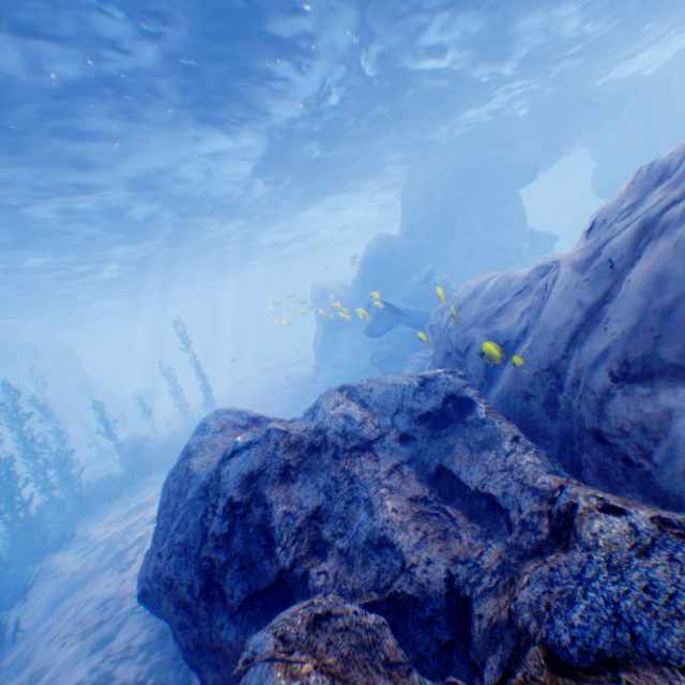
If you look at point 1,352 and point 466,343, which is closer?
point 466,343

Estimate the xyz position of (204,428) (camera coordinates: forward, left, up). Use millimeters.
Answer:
(6441, 2587, -1620)

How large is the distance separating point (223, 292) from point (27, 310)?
31114 mm

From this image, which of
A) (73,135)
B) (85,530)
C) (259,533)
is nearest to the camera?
(259,533)

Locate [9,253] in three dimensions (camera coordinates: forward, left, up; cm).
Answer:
(1733, 1687, 452)

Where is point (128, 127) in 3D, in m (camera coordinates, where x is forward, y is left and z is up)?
(11.49, 7.16, 7.20)

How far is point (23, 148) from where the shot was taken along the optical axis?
10.8 metres

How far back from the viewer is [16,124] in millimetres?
9789

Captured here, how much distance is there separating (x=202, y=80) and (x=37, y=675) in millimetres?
14178

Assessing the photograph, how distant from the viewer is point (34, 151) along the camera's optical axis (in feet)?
36.3

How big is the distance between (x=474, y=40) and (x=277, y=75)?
26.4ft

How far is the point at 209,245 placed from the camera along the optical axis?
28.2 m

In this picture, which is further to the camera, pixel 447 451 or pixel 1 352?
pixel 1 352

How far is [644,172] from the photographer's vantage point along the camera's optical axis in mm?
4340

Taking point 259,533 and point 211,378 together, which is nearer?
point 259,533

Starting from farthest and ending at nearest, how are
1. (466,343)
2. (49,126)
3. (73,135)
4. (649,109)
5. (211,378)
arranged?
(211,378), (649,109), (73,135), (49,126), (466,343)

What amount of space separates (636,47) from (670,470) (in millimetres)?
27825

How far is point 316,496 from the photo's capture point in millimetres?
3785

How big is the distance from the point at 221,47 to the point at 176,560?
12.3 metres

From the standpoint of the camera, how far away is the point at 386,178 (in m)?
26.9

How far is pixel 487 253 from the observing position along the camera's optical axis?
24.4 m

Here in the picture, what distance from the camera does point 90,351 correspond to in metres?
78.1

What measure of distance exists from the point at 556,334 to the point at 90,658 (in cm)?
769
